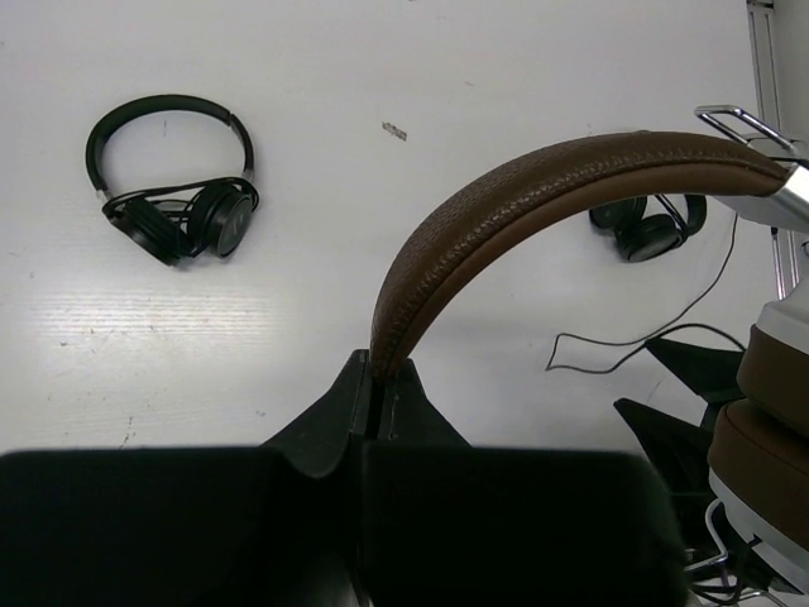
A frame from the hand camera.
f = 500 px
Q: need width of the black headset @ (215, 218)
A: I'd put it at 140 millimeters.
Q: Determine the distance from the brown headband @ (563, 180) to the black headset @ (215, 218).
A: My estimate is 391 millimeters.
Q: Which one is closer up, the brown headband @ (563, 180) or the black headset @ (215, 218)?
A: The brown headband is closer.
